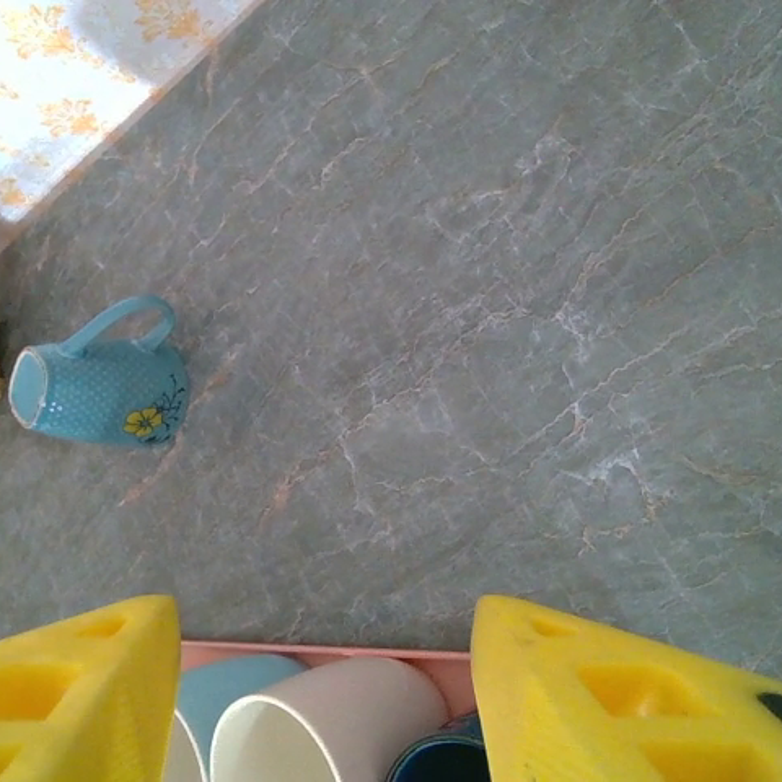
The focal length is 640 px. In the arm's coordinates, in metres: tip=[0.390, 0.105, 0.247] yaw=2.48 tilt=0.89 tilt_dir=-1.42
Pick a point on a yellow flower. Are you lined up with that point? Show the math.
Yellow flower: at (144, 422)
Going straight down, the gripper lands at: (688, 516)
Offset right in the image ~ -0.336 m
Offset up in the image ~ 0.049 m
Image right, in the arm's axes = (cos(yaw), sin(yaw)) = (cos(2.48), sin(2.48)) = (-0.789, 0.614)
Image up, in the arm's axes = (-sin(yaw), cos(yaw)) = (-0.614, -0.789)
Move = offset right * image right + offset up * image up = -0.336 * (-0.789, 0.614) + 0.049 * (-0.614, -0.789) = (0.235, -0.245) m
New position = tip + move = (0.390, 0.105) + (0.235, -0.245) = (0.625, -0.140) m
Distance to move = sqrt(0.235**2 + (-0.245)**2) = 0.339 m
Lined up (within 0.02 m)? 0.339 >= 0.02, so no
